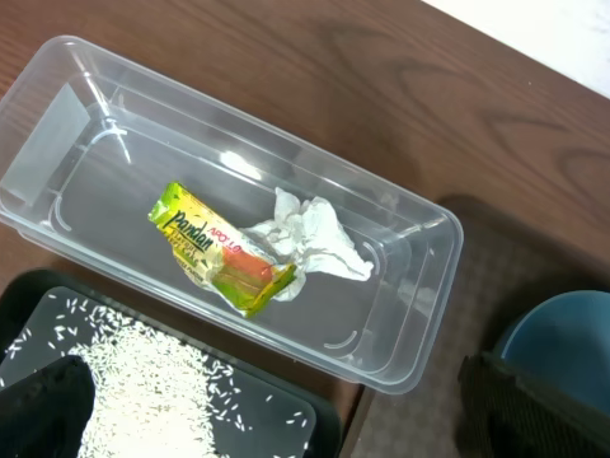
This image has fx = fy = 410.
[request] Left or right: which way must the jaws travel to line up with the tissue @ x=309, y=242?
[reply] right
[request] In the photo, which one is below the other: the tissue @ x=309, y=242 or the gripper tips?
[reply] the gripper tips
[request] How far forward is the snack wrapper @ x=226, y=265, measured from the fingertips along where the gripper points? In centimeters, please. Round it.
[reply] 22
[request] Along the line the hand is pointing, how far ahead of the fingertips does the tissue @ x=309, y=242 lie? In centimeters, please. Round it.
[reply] 23
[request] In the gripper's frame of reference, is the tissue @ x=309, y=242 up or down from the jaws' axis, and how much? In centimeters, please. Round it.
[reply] down 9
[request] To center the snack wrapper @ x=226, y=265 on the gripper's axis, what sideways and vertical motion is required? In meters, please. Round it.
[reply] left 0.04; down 0.10
